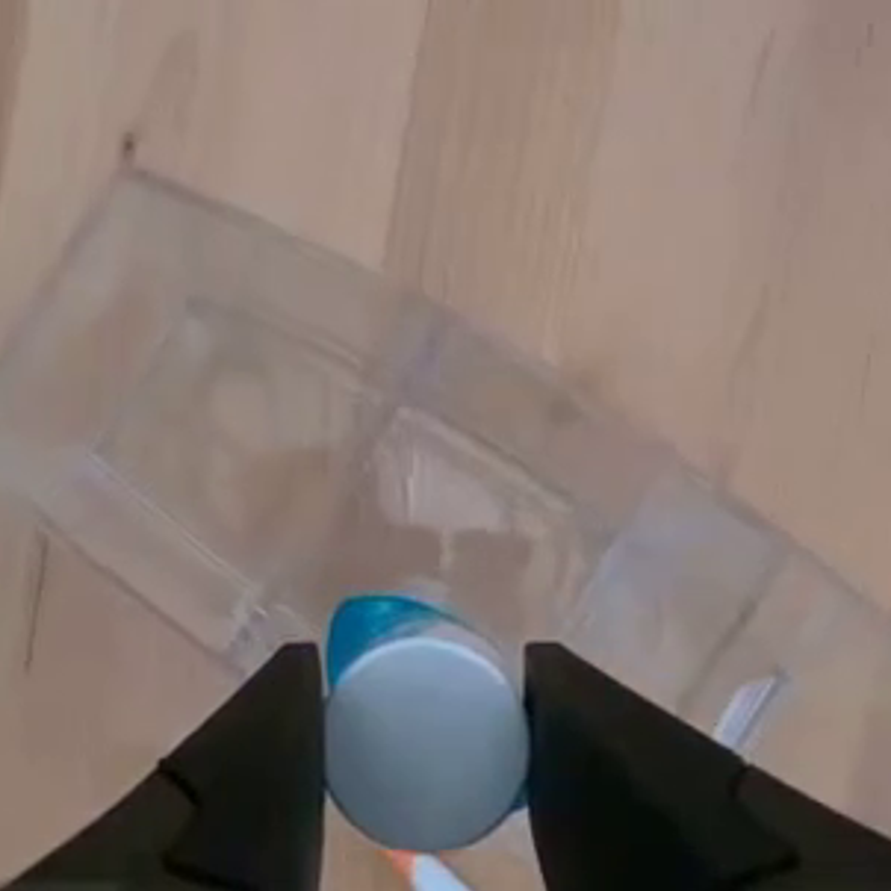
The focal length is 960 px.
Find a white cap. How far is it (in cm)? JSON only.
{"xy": [426, 724], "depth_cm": 9.9}
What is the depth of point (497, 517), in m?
0.234
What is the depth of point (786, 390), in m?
0.234
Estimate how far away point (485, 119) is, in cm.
23.0
